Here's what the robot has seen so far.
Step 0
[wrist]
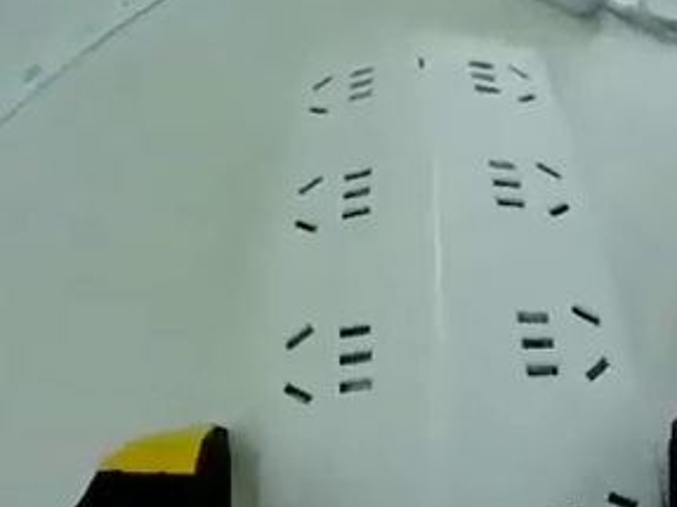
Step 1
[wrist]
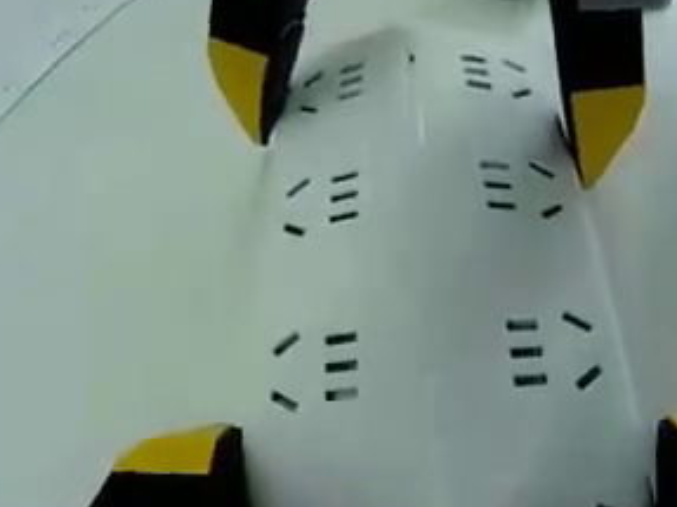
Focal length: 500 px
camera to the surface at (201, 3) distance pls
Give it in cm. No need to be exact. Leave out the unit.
26
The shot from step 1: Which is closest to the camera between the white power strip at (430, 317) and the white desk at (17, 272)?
white power strip
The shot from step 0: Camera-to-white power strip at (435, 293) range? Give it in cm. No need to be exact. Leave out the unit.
11
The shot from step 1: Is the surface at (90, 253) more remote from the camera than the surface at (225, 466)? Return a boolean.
true
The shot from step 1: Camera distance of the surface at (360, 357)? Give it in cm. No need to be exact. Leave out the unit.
11
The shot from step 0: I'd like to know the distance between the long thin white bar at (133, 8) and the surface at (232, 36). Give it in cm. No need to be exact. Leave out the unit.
11
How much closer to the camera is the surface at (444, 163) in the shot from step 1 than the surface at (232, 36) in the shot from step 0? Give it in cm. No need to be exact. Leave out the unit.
11
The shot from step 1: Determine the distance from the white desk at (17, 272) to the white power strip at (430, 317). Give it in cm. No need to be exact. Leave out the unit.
17
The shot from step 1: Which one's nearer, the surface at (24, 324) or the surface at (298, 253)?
surface at (298, 253)
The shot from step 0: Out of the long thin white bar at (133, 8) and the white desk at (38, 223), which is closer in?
white desk
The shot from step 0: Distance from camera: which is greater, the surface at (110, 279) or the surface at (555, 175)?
surface at (110, 279)
